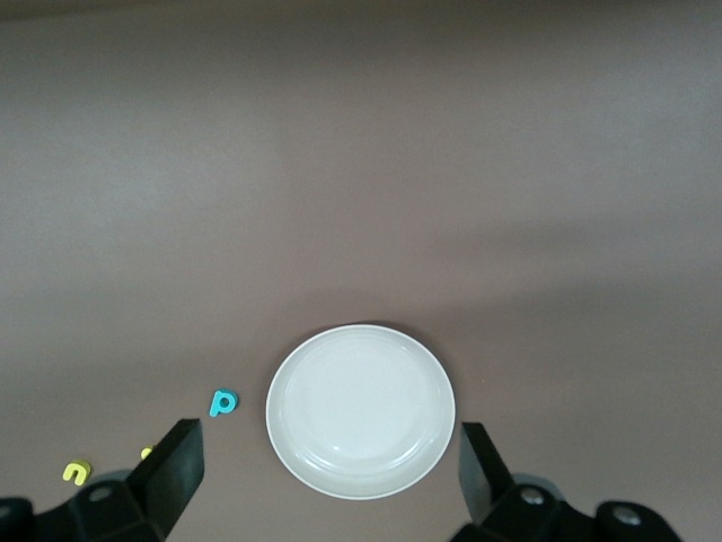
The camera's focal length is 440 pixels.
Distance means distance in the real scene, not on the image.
Checking: how far is point [159, 201] from point [437, 134]?
about 28.8 centimetres
how far is it point [200, 95] to point [349, 140]
about 15.2 centimetres
Distance between point [88, 403] and point [619, 495] please
about 61.2 centimetres
At what distance from the camera does point [159, 201] appear?
about 44.1 centimetres
Which object has the greater depth, point [238, 512] or point [437, 134]?
point [238, 512]
